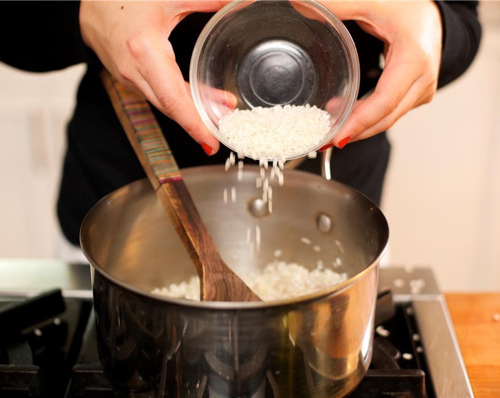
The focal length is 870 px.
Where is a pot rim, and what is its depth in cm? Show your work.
Pixel: (234, 305)
Endpoints: (82, 249), (374, 267)
Apparent span = √((374 - 82)² + (267 - 249)²) = 293 px
True span ≈ 17.4 cm
Distance = focal length × true span / apparent span = 870 × 17.4 / 293 = 51.7 cm
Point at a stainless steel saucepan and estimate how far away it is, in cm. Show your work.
Pixel: (235, 329)
Endpoints: (95, 296), (375, 284)
Apparent span = √((375 - 95)² + (296 - 284)²) = 280 px
True span ≈ 18.0 cm
Distance = focal length × true span / apparent span = 870 × 18.0 / 280 = 55.9 cm
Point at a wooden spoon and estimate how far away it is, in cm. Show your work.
Pixel: (175, 193)
Endpoints: (105, 69), (231, 300)
Apparent span = √((231 - 105)² + (300 - 69)²) = 263 px
True span ≈ 19.5 cm
Distance = focal length × true span / apparent span = 870 × 19.5 / 263 = 64.5 cm
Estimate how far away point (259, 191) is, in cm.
69.3
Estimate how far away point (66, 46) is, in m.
0.712
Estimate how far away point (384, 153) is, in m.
0.887
